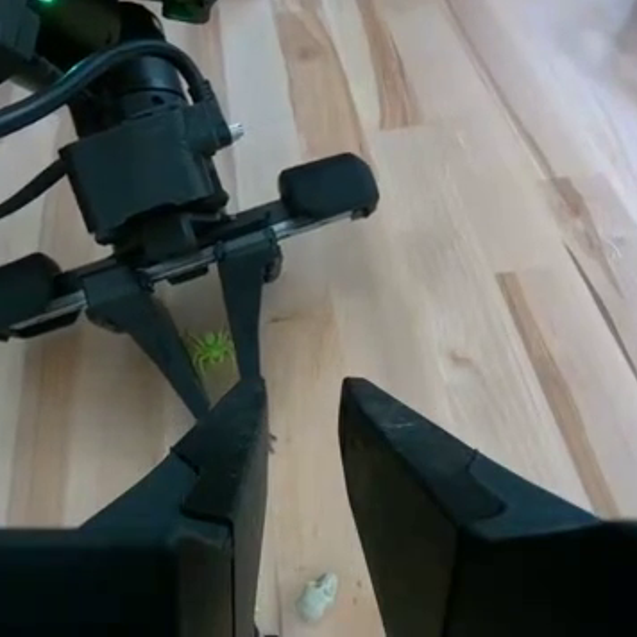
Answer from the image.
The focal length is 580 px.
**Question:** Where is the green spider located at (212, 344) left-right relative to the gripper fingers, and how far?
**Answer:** 3.5 cm left

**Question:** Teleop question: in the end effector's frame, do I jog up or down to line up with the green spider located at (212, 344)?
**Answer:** Down

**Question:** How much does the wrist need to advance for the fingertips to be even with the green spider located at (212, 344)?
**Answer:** Approx. 17.7 cm

